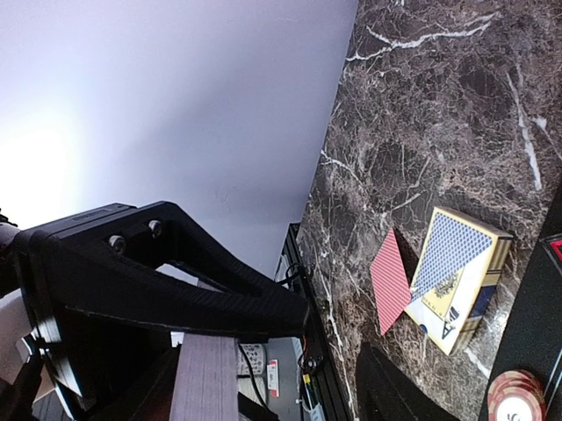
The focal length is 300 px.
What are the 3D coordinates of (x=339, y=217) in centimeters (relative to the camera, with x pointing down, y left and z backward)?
(0.9, -9.3, -41.5)

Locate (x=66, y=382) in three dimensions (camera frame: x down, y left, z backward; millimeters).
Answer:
(69, 83, -87)

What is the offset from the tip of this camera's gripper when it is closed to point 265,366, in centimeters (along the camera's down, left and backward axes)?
(35.2, 1.9, -61.9)

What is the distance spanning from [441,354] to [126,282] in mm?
232

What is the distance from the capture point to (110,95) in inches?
17.38

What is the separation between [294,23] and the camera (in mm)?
417

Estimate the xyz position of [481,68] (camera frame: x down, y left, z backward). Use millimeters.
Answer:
(-108, -159, -173)

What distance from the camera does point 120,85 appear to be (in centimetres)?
43.7

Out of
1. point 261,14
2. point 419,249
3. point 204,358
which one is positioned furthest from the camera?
point 261,14

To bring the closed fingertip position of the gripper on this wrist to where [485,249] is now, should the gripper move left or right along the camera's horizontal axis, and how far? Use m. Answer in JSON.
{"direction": "right", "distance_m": 0.130}

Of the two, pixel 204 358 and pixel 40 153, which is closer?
pixel 204 358

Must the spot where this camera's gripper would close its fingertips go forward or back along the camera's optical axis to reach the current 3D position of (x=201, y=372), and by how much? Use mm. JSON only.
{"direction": "back", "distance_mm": 28}

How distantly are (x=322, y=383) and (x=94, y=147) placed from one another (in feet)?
1.841

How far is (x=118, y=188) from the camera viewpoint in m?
0.538

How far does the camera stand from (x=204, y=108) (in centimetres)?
47.9

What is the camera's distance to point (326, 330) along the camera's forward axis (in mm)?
413

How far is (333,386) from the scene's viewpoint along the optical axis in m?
0.361

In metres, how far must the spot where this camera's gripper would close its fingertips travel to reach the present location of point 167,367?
0.037

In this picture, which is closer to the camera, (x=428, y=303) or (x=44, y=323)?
(x=44, y=323)

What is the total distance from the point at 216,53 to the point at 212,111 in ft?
0.325

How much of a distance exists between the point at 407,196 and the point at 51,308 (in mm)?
282

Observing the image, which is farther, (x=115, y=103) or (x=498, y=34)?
(x=115, y=103)

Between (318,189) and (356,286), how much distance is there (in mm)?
204

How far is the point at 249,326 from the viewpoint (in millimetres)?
80

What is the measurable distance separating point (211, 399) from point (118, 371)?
0.266ft

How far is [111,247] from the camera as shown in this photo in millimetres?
83

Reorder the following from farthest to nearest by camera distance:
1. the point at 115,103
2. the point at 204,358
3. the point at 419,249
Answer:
the point at 115,103, the point at 419,249, the point at 204,358
